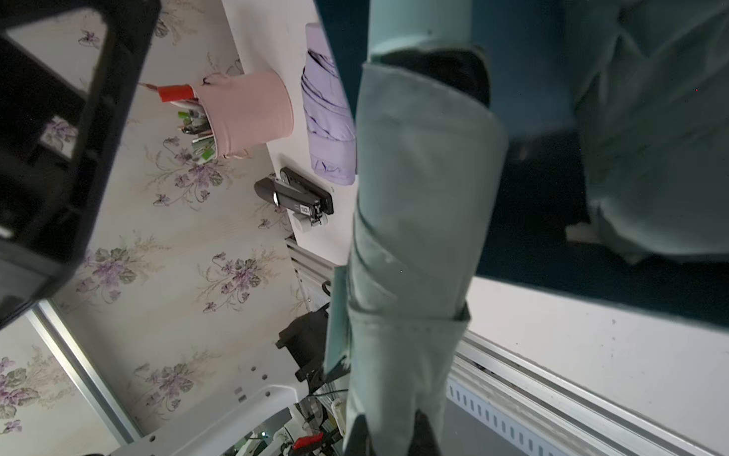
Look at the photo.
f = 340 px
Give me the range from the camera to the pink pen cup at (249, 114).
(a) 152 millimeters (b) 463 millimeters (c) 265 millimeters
(b)
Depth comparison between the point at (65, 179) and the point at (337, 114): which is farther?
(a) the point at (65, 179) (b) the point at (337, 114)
(b)
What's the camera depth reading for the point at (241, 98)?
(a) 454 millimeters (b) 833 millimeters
(a)
